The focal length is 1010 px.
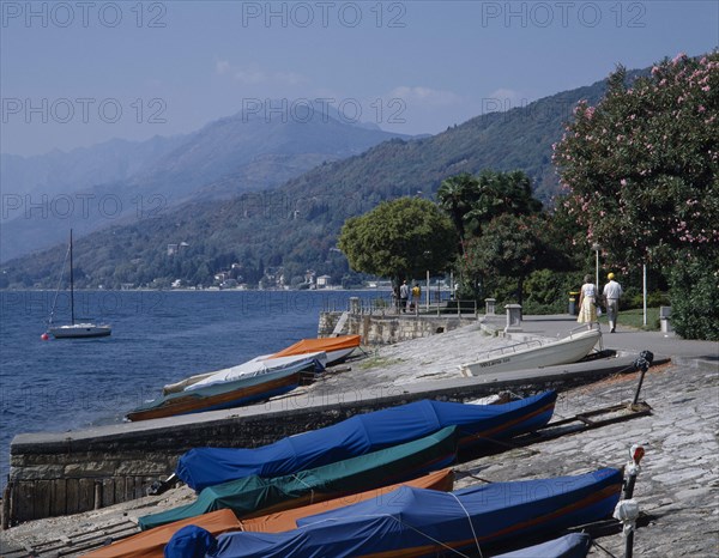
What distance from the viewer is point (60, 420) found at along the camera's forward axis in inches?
1283

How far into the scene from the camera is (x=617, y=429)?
15461 millimetres

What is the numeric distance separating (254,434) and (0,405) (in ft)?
76.5

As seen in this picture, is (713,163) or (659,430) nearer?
(659,430)

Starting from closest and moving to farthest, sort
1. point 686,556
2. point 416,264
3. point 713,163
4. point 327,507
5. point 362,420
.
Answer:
point 686,556, point 327,507, point 362,420, point 713,163, point 416,264

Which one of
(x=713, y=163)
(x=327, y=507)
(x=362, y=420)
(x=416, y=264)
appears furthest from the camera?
(x=416, y=264)

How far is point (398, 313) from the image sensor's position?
1935 inches

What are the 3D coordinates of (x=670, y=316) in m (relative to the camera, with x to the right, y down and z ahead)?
(8.19, 0.99, 26.72)

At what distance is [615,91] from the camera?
2097cm

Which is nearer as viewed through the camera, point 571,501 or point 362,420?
point 571,501

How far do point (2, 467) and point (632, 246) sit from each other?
14.8 m

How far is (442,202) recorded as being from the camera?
60062 mm

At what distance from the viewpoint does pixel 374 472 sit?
13.4m

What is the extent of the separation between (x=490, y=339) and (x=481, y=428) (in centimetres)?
1618

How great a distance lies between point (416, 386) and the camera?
19109 millimetres

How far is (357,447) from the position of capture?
1430cm

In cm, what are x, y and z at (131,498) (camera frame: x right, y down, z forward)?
(-369, 355, 1639)

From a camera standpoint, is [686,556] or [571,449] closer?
[686,556]

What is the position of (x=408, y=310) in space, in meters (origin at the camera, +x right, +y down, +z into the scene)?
(2.40, 1.57, 50.22)

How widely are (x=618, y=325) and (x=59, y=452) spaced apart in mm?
21252

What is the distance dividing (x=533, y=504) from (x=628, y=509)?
154 cm

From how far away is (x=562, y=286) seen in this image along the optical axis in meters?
46.8

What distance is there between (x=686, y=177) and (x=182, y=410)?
48.3ft
